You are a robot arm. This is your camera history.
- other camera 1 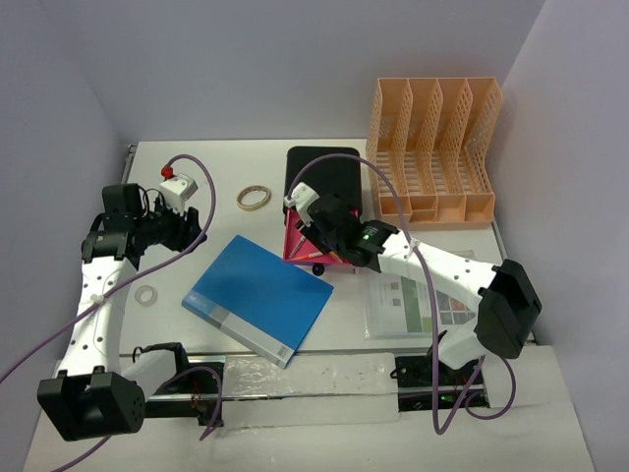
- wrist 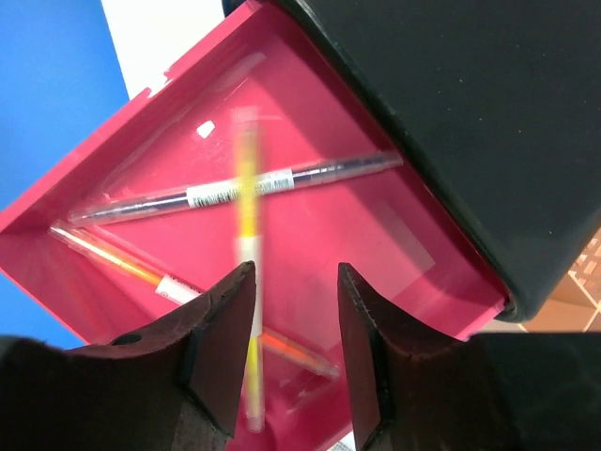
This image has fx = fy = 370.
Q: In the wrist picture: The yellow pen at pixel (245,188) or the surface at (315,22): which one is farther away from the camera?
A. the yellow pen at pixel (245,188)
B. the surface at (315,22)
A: A
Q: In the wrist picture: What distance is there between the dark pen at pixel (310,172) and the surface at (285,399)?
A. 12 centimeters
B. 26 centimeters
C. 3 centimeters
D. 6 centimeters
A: A
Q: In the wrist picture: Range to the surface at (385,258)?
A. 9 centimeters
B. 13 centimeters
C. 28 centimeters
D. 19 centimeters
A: D
